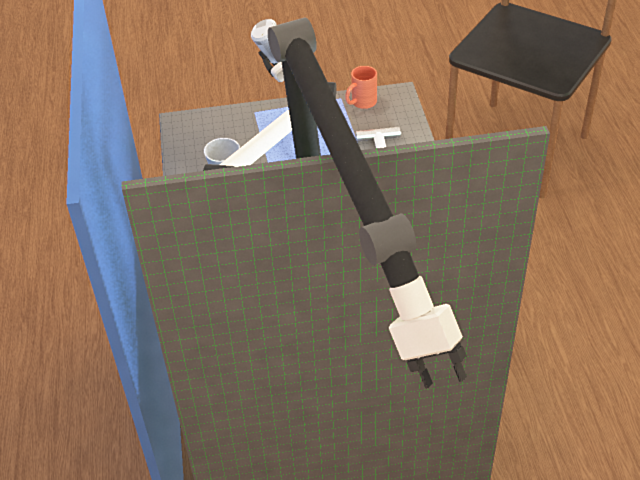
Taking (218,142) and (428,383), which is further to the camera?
(218,142)

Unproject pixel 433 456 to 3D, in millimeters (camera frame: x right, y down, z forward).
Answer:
(267, 509, 2284)

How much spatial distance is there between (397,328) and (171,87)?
8.958 feet

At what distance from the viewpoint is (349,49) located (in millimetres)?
4137

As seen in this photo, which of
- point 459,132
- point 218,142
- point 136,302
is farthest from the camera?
point 459,132

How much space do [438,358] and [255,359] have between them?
0.384 meters

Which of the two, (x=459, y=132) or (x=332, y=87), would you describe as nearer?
(x=332, y=87)

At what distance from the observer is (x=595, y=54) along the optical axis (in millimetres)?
3276

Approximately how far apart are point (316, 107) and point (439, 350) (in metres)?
0.438

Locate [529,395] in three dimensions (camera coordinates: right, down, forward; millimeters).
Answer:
(621, 461, 2880)

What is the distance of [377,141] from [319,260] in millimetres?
754

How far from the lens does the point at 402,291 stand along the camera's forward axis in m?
1.449

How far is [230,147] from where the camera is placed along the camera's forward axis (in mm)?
2371

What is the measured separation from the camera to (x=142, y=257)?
1.668 meters

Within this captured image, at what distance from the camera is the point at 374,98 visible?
2551 mm

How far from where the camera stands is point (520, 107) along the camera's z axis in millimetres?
3823

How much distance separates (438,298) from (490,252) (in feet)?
0.473

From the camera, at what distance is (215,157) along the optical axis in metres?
2.383

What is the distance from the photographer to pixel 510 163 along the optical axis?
1646mm

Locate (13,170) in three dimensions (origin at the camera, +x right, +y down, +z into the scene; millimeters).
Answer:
(-1157, -262, 3671)

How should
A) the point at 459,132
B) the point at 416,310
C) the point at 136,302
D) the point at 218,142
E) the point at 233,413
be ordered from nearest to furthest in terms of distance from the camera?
1. the point at 416,310
2. the point at 233,413
3. the point at 136,302
4. the point at 218,142
5. the point at 459,132

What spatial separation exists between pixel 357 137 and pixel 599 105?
5.634 ft
